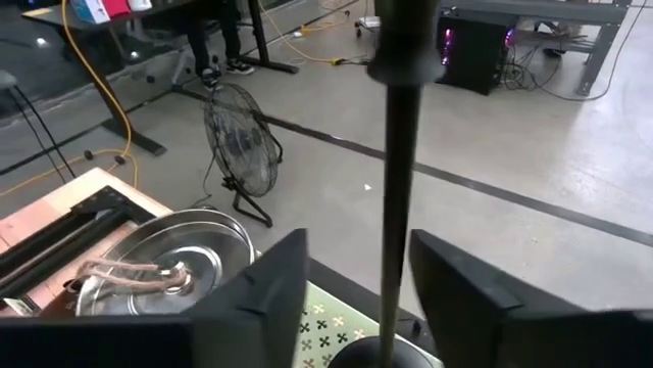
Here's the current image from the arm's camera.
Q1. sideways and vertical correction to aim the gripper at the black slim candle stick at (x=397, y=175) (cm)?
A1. right: 0.3 cm, up: 3.3 cm

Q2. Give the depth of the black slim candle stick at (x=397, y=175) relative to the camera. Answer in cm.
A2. 6.9 cm

